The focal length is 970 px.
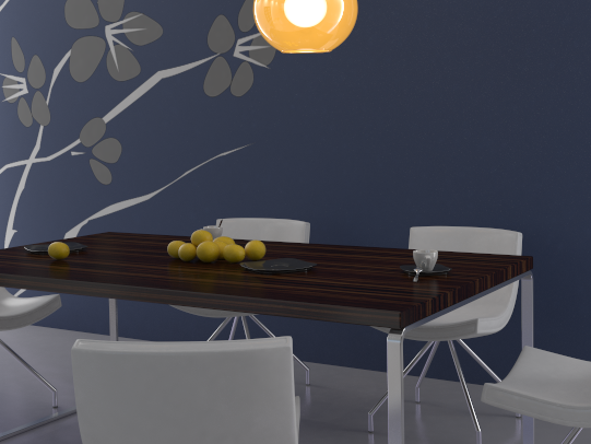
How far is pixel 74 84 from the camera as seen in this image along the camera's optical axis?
591 centimetres

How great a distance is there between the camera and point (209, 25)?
5345mm

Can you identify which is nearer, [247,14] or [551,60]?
[551,60]

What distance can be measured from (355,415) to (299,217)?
125cm

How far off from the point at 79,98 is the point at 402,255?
9.84 ft

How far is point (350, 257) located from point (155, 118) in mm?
2375

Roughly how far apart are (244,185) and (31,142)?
1.66m

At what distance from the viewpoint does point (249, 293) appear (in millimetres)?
2889

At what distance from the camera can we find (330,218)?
5067 mm

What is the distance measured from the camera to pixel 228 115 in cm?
534

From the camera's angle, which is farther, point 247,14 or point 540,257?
point 247,14

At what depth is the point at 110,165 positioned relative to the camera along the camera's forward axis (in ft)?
19.1

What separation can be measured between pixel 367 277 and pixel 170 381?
44.6 inches

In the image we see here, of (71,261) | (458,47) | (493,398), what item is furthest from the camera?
(458,47)

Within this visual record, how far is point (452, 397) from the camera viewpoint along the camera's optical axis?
453cm

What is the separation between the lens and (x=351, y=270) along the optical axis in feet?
10.8

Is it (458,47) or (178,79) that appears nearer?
(458,47)

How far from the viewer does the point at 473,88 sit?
15.0ft

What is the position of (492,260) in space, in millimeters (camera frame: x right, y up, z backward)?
(694, -136, -3440)

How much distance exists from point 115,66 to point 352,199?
1757 millimetres

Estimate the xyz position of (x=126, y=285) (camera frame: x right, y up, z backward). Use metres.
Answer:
(-0.54, -0.20, -3.07)

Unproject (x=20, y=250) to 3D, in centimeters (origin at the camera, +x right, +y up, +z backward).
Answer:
(-113, -12, -396)

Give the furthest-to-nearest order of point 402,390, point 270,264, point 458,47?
point 458,47 → point 270,264 → point 402,390
